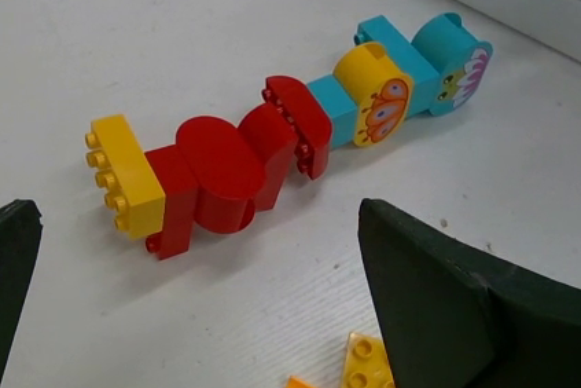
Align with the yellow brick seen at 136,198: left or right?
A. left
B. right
A
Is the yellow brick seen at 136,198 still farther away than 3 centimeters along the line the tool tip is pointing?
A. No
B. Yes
B
